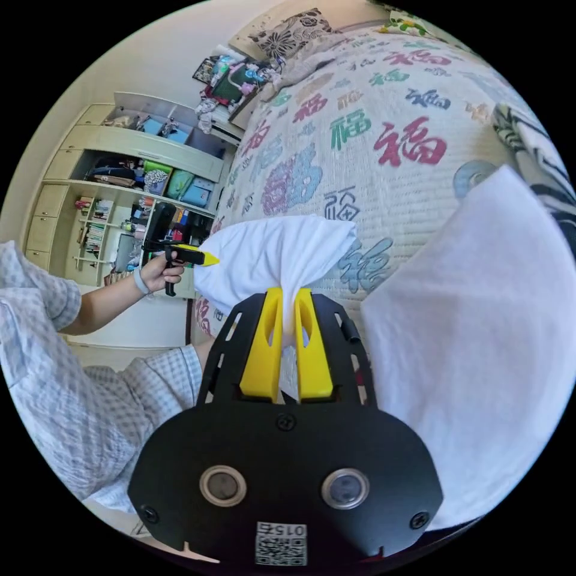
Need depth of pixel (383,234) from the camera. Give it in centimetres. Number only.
19.2
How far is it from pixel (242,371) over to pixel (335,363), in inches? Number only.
1.6
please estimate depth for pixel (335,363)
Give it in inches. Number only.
2.7
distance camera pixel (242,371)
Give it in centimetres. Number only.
6.5
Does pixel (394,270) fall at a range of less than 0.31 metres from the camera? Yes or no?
Yes.
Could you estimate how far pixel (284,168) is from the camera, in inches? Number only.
14.1
